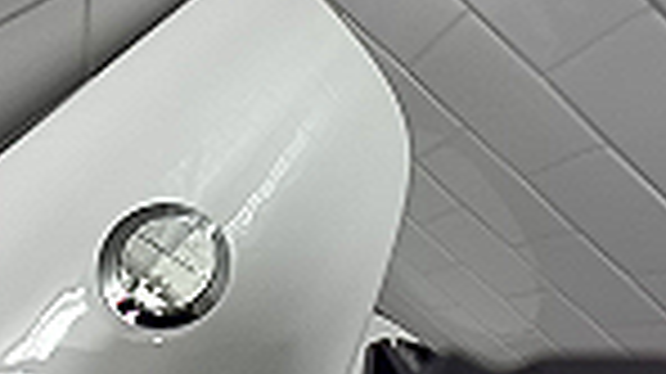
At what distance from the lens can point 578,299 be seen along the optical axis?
0.466 m

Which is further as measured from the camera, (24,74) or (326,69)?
(326,69)

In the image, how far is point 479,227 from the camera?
46.2 centimetres

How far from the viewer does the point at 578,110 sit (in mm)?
325

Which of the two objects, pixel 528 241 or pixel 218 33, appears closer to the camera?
pixel 218 33

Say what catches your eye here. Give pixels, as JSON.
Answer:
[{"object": "round flush button", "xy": [164, 268]}]

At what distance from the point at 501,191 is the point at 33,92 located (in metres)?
0.389

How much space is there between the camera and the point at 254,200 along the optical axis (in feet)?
0.731

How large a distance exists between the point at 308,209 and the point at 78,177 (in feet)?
0.391

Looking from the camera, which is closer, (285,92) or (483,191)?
(285,92)

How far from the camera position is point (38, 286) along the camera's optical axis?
6.52 inches

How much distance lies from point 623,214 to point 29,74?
0.447 metres

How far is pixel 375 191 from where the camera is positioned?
0.267 meters

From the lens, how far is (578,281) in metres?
0.447

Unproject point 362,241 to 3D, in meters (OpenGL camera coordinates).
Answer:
(0.018, -0.034, -0.251)

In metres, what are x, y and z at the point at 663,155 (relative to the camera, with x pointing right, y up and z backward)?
(0.251, 0.024, -0.317)

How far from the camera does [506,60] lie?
32.4 centimetres

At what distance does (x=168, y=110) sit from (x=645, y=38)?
0.304 metres
